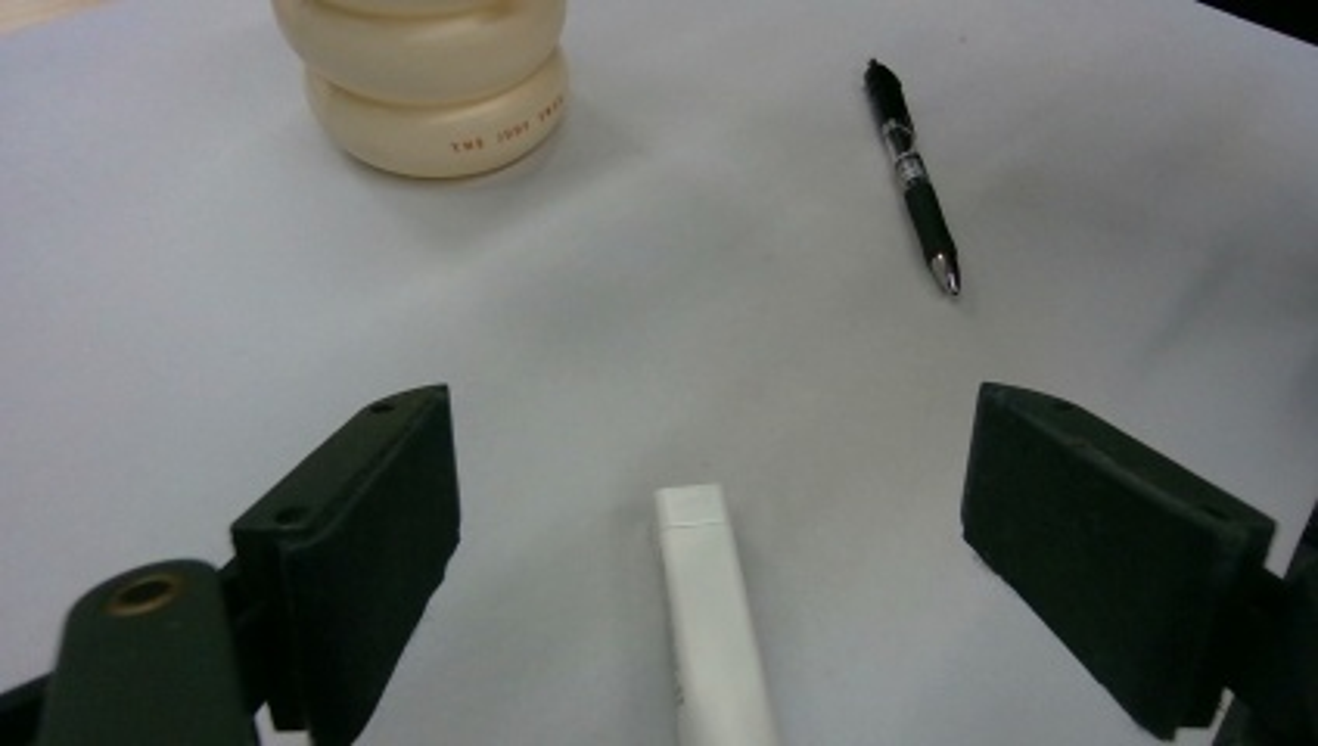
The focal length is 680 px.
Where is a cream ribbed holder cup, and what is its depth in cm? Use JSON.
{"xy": [436, 73], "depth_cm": 22.7}
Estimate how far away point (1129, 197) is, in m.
0.304
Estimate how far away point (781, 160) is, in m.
0.297
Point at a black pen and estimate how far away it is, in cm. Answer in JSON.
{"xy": [881, 82], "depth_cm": 32.0}
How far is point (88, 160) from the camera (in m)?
0.261
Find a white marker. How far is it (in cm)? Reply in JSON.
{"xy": [725, 716], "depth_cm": 14.9}
